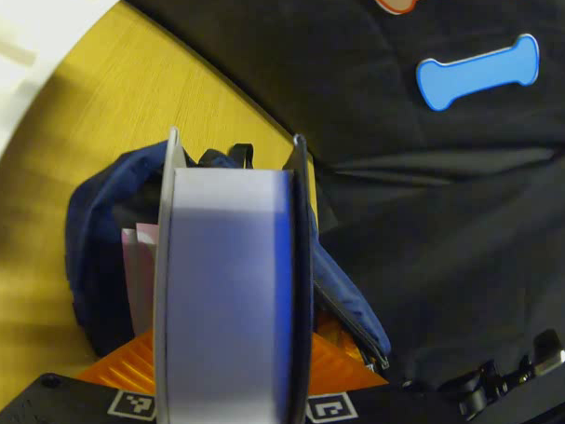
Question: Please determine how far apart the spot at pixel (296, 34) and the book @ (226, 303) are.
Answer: Around 45.9 centimeters, point to point.

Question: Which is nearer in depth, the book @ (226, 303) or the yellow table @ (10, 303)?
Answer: The book sits closer.

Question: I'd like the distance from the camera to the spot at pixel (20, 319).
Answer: Somewhere near 19.0 centimeters.

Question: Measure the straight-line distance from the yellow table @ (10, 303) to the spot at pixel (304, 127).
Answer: 65.5 centimeters

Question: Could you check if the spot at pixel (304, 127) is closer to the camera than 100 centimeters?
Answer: yes

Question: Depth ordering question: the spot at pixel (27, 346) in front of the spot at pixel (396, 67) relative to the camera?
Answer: yes

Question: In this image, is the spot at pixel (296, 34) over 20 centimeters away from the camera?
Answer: yes

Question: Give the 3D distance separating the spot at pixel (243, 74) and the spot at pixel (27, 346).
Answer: I'd say 57.9 centimeters.

